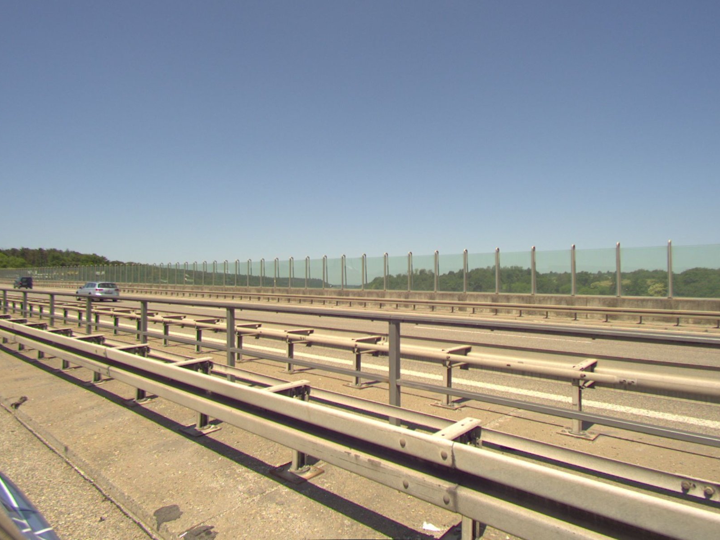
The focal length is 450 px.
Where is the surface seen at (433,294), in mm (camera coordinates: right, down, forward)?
(4497, 1493, 27526)

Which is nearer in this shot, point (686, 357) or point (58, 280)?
point (686, 357)

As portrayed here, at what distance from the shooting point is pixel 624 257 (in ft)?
67.8

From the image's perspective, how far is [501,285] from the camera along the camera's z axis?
2464cm

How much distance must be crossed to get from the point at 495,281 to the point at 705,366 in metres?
16.1

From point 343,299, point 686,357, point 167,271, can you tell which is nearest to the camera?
point 686,357

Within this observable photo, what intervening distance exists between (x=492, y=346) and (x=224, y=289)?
36.0 m

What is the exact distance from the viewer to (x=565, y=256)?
22.5m

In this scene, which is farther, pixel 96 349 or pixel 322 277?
pixel 322 277

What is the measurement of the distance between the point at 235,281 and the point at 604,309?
104ft

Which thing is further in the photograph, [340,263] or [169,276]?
[169,276]

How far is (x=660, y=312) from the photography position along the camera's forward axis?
733 inches

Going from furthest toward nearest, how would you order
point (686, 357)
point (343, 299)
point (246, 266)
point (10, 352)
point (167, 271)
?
point (167, 271) > point (246, 266) > point (343, 299) > point (686, 357) > point (10, 352)

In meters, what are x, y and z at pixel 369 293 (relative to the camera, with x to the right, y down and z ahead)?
(0.68, 1.59, 30.86)

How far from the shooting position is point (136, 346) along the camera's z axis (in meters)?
9.47

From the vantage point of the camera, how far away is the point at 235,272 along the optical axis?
42.2 metres

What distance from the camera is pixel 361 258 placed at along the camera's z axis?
1241 inches

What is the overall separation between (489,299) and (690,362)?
1574 centimetres

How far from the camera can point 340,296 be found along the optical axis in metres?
32.6

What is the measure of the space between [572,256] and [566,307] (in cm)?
246

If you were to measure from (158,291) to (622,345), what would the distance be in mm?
51045

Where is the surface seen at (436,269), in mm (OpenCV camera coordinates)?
(4677, -7, 27470)

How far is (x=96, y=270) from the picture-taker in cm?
6787
